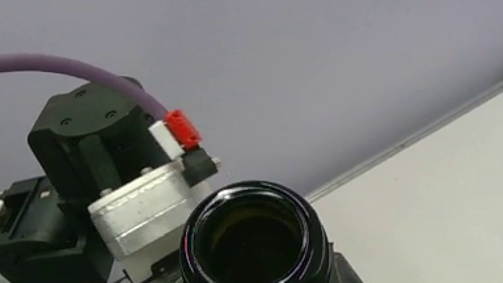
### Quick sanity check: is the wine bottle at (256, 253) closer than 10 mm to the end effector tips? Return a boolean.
false

